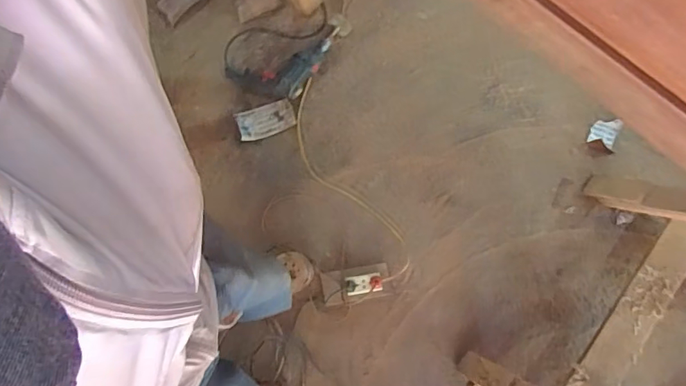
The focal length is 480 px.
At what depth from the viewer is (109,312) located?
20.9 cm

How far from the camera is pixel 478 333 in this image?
1415 mm

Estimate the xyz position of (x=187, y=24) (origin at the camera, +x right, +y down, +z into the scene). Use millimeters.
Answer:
(-523, -568, 1632)

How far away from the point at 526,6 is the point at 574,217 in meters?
0.895

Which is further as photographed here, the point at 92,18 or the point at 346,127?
the point at 346,127

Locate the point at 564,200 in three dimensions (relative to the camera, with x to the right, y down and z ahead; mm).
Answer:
(678, 23, 1482)

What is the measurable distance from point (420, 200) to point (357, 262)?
27.9 centimetres

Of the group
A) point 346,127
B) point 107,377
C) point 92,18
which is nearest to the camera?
point 92,18

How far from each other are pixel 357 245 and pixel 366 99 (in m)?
0.485

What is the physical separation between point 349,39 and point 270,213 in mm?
640

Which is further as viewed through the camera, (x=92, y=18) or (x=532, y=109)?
(x=532, y=109)

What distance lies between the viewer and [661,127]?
2.470 feet

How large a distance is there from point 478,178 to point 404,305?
456 millimetres

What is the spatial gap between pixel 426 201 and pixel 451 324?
0.375 metres

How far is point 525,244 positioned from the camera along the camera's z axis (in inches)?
57.54

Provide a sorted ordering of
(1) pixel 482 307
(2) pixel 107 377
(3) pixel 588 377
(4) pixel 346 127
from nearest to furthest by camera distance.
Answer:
(2) pixel 107 377 → (3) pixel 588 377 → (1) pixel 482 307 → (4) pixel 346 127

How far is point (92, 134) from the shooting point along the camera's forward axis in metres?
0.219

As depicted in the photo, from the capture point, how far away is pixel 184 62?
159.0 centimetres

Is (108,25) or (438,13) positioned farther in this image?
(438,13)

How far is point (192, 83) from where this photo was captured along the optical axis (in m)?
1.576

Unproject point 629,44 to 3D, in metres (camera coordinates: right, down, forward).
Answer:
(0.404, -0.209, 0.684)

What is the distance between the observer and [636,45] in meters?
0.676

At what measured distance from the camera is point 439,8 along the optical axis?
161.3cm
